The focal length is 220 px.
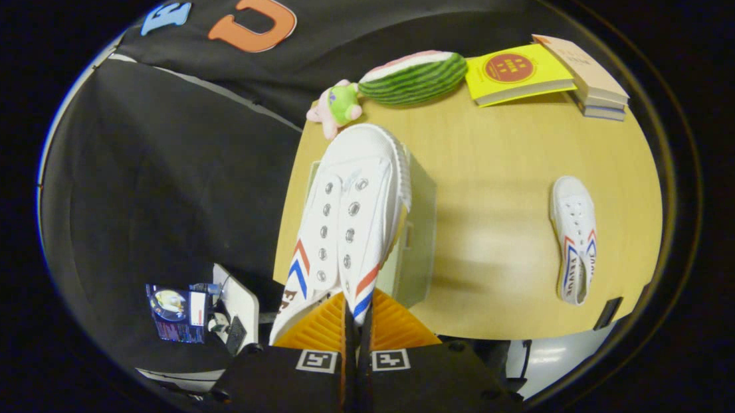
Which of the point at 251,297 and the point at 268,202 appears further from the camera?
the point at 268,202

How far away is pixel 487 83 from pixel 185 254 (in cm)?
141.2

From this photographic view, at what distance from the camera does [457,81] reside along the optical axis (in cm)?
41.8

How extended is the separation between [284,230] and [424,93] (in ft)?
2.043

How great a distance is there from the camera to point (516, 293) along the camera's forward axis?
287 millimetres

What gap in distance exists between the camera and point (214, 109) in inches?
31.08

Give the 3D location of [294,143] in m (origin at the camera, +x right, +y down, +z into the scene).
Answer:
(-0.421, -0.429, 1.179)

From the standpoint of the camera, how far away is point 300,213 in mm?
656

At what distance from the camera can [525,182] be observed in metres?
0.334

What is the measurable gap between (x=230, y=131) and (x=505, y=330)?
132.5 cm

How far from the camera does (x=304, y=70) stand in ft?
2.295

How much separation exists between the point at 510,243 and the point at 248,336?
0.977 metres

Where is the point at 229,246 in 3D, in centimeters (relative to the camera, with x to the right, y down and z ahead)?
(-73.4, 24.0, 98.2)

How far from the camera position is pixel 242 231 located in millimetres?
1029

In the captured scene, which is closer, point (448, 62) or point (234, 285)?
point (448, 62)

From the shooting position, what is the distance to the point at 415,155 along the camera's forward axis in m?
0.491

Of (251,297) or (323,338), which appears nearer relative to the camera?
(323,338)

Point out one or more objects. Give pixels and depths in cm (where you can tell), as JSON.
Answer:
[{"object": "tabletop", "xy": [498, 163], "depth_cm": 37.5}, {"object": "white shoe", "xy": [341, 223]}, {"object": "pale storage box", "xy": [419, 243], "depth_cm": 33.0}]
